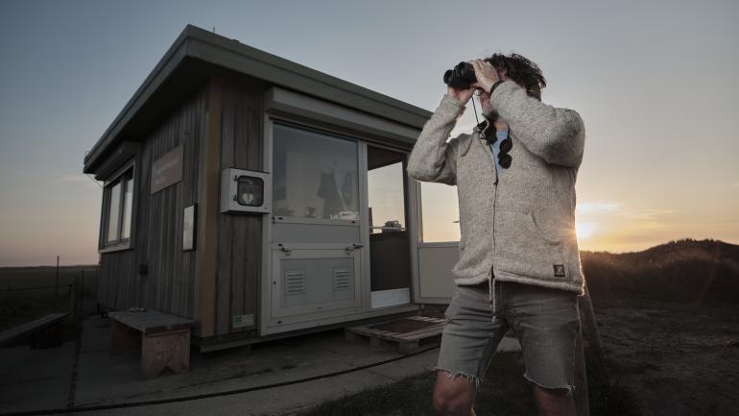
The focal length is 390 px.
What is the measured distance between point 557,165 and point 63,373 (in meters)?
3.79

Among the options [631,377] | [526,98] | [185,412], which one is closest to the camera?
[526,98]

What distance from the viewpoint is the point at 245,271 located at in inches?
130

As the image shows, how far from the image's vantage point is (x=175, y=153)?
3904 millimetres

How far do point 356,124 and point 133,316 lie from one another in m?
2.70

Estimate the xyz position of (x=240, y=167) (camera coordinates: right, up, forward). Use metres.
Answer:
(-1.11, 0.35, 3.35)

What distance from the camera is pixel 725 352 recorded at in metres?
3.18

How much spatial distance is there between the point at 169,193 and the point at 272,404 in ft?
8.85

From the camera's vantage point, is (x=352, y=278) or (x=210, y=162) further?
(x=352, y=278)

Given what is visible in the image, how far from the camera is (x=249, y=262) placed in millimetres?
3324

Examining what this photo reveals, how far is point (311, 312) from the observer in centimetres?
362

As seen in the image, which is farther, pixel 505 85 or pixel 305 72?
pixel 305 72

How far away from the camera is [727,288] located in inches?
267

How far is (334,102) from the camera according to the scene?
12.5 feet

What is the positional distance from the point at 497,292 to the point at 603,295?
7755 mm

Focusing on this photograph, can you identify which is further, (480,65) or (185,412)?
(185,412)

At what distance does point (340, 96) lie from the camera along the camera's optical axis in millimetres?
3783

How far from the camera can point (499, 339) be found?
120cm

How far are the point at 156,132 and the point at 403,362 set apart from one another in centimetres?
383

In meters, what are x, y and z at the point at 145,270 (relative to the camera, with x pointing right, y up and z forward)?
(-2.55, -0.71, 4.43)

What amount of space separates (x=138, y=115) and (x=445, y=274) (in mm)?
3827

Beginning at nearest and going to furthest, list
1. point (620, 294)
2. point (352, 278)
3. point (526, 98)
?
point (526, 98) < point (352, 278) < point (620, 294)

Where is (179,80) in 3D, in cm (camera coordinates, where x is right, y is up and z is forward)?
(-167, 112, 342)
